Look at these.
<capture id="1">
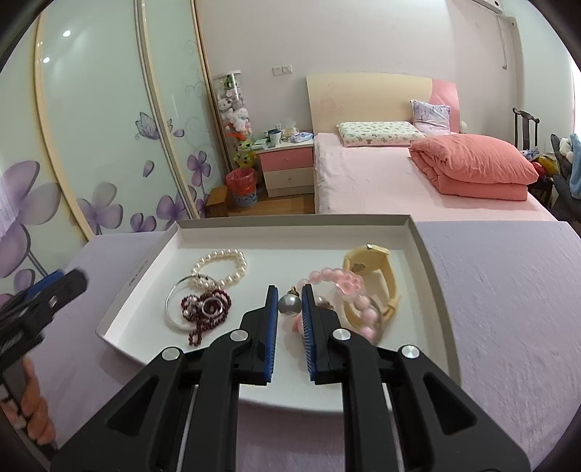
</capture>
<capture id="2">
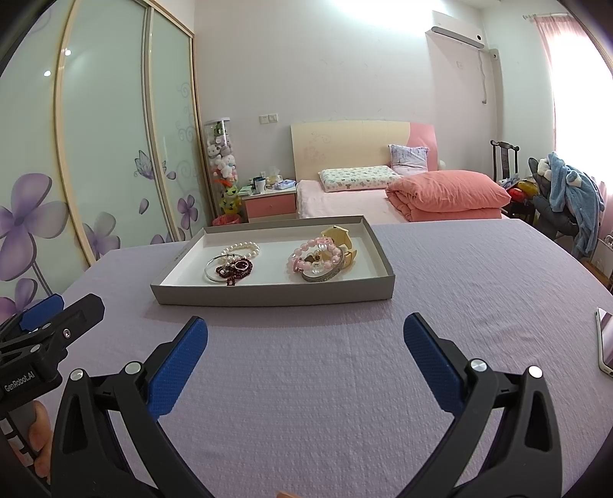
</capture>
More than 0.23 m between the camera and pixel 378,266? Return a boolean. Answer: True
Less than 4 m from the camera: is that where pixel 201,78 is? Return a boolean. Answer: True
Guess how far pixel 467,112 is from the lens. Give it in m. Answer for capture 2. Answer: In camera coordinates, pixel 467,112 has a depth of 1.893 m.
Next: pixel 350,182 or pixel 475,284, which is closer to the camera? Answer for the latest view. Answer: Out of pixel 350,182 and pixel 475,284, closest to the camera is pixel 475,284.
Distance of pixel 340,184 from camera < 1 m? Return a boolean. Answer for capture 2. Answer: False
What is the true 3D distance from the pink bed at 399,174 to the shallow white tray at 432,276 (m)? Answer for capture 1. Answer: The distance from the pink bed at 399,174 to the shallow white tray at 432,276 is 1.073 m.
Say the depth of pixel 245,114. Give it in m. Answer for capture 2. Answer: The distance from the camera to pixel 245,114 is 1.911 m.
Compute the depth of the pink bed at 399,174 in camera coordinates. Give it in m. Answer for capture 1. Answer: From where the picture was taken, the pink bed at 399,174 is about 1.068 m away.
